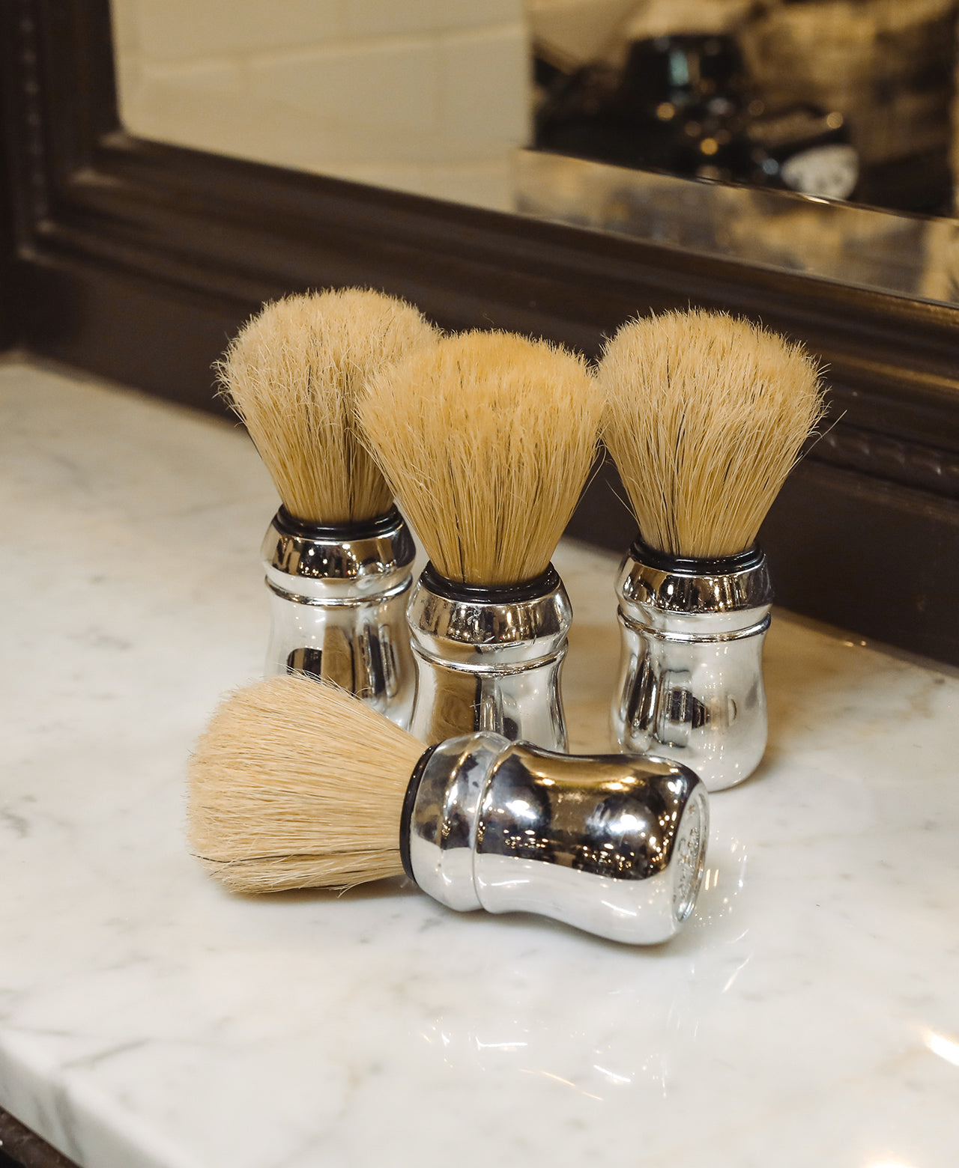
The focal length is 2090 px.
**How long does the black rubber ring located at 491,589 measure from end to end? Give it in cm.**
2.9 centimeters

**How long does the shaving brush located at 444,813 measure from end to end? Give it in cm.**
11.2 centimeters

**Tell me how wide the boar bristle brush head located at 485,448 is. Give it in cm.**
5.6 centimeters

**How much distance separates the camera from the shaving brush located at 444,813? Give it in cm.**
44.2 centimeters

**Distance of the boar bristle brush head located at 485,448 from the lens? Give it in cm.**
45.4 centimeters

